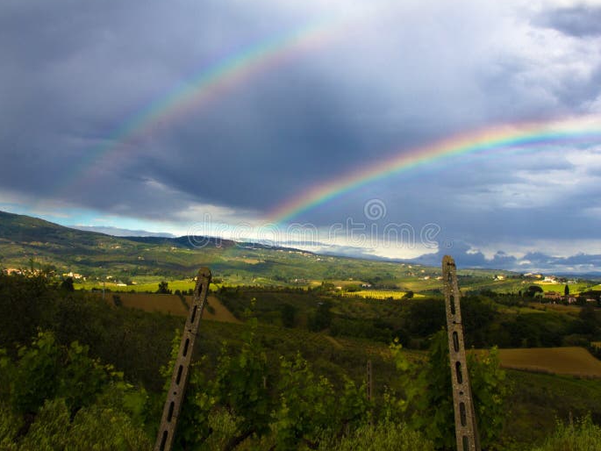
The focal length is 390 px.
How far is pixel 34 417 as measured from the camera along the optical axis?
9125mm

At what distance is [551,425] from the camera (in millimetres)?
25992

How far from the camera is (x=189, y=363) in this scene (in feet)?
17.6

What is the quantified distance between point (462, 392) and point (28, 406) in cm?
929

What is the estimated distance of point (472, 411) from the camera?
517cm

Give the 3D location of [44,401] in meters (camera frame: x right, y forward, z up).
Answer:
(-5.95, 9.35, -4.11)

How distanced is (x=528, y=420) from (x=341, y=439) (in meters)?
24.6

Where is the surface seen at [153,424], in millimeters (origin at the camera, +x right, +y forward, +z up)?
(-2287, 6208, -3127)

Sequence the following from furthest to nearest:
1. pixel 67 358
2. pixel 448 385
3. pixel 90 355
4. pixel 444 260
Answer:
pixel 90 355 → pixel 67 358 → pixel 448 385 → pixel 444 260

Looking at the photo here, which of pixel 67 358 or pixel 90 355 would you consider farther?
pixel 90 355

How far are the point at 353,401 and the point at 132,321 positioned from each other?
2853 cm

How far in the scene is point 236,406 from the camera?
7.34m

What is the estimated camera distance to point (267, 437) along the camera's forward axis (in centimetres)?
924

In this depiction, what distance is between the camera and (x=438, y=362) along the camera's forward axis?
6.63 meters

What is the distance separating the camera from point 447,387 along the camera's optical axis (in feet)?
21.1

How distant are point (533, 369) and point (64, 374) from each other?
2868 inches

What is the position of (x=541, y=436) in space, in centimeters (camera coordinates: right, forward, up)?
(1346, 2086, -1177)

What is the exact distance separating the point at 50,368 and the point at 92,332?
46.0 ft

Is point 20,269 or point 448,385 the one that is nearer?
point 448,385

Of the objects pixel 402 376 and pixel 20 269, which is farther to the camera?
pixel 20 269

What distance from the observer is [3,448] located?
296 inches

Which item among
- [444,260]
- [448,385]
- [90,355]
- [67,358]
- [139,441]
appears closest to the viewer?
[444,260]

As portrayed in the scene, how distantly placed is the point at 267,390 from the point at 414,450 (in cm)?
368
